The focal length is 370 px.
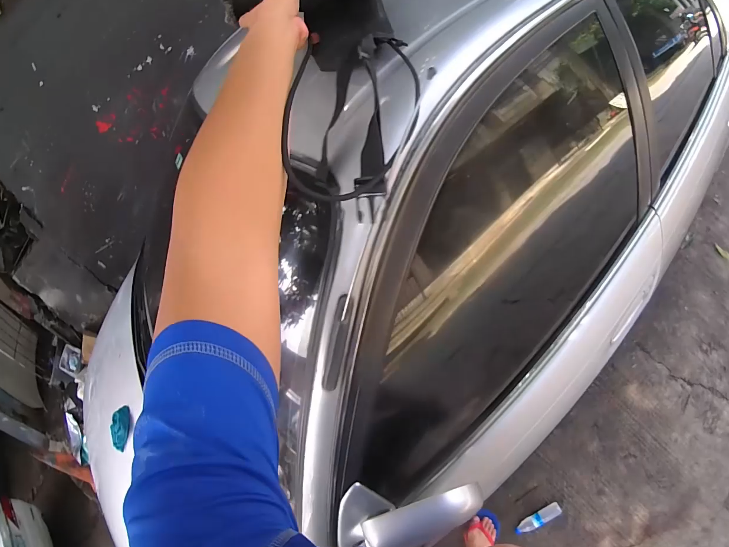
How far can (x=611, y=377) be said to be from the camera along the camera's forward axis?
1.137 m

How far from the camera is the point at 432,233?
1.049m

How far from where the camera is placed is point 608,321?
0.585 metres

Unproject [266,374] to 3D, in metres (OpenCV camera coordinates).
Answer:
(-0.064, 0.063, 0.220)

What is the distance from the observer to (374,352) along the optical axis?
429 millimetres

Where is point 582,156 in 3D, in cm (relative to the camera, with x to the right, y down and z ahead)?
(56.5, -31.8, 80.3)

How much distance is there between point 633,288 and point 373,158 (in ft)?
2.001

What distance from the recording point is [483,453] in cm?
57.3

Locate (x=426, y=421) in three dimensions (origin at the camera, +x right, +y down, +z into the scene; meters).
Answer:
(0.138, 0.357, 0.816)

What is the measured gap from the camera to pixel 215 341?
19.7 cm

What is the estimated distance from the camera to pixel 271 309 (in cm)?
25.6

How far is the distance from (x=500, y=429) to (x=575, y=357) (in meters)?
0.195

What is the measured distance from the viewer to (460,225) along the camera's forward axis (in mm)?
1115

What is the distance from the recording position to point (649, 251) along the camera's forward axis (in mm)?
579
